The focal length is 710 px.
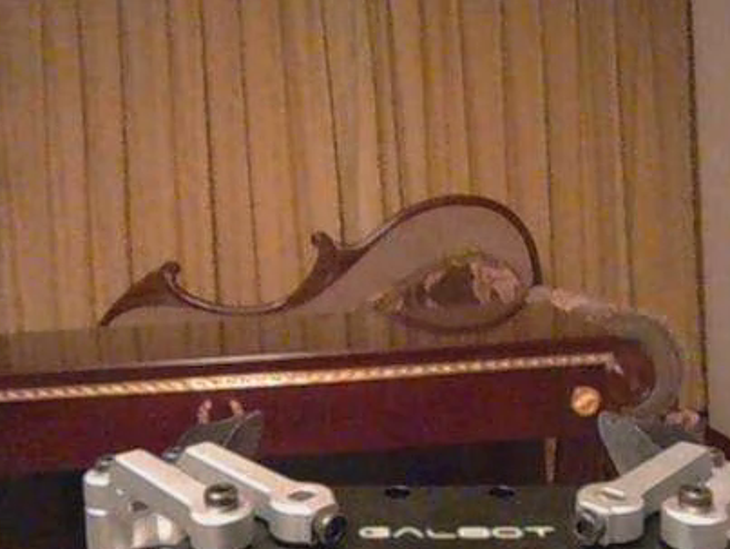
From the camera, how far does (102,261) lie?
3.152 meters

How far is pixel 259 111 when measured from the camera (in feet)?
10.221

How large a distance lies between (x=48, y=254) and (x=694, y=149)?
2.930 meters

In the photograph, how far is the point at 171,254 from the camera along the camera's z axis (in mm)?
3149

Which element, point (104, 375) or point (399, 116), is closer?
point (104, 375)

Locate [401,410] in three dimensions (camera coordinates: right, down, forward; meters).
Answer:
(0.054, 0.200, 1.046)

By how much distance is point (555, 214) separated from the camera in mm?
3178

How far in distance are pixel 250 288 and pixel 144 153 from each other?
750mm

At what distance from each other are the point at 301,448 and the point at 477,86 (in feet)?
7.982

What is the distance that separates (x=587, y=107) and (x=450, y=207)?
1.000 meters

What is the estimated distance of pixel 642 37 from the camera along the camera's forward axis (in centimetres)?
313.3

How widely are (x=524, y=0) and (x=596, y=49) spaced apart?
395 millimetres

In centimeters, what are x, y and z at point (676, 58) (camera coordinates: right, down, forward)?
(142.0, -98.3, 313.8)

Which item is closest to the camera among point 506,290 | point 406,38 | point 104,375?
point 104,375

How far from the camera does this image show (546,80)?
123.56 inches

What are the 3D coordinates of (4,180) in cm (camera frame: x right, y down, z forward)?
(-155.3, -40.8, 311.1)

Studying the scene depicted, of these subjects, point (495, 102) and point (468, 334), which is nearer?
point (468, 334)

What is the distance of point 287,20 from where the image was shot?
10.142 feet

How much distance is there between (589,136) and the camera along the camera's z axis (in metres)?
3.154

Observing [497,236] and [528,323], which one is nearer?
[528,323]

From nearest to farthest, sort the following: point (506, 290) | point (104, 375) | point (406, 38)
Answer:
point (104, 375) < point (506, 290) < point (406, 38)

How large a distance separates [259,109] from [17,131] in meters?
1.045

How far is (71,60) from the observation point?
10.120ft
